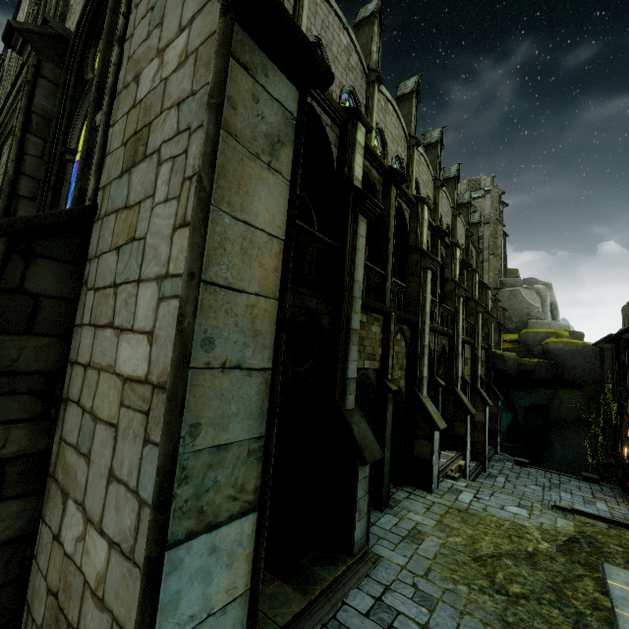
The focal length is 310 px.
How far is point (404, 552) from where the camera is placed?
8.13m

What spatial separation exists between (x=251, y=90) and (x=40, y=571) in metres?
5.03

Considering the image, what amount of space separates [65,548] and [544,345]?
36.7m

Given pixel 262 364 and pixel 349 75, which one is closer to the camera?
pixel 262 364

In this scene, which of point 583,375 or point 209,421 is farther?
point 583,375

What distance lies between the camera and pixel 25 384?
335 cm

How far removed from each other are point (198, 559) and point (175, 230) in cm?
242

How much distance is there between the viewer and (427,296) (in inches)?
529

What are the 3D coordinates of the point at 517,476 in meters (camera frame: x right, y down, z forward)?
(13.56, 10.80, 21.02)

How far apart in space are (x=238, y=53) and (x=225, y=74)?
0.31 m

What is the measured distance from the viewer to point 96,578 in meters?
2.49

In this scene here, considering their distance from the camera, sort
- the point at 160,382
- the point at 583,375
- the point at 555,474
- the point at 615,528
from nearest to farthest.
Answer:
the point at 160,382
the point at 615,528
the point at 555,474
the point at 583,375

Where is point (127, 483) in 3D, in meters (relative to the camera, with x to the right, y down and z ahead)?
(-1.45, 1.31, 2.44)

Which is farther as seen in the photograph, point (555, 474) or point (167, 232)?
point (555, 474)

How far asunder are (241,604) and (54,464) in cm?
255

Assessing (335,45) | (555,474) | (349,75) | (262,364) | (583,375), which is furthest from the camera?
(583,375)

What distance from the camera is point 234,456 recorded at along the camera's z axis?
2396 millimetres

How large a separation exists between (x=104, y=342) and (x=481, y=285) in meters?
28.0

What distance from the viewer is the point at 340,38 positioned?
15.0 m

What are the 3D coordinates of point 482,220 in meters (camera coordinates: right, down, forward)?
(23.39, -13.10, 43.91)

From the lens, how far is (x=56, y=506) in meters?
3.21

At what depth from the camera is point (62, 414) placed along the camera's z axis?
3.51 m

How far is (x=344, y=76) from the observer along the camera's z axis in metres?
15.2
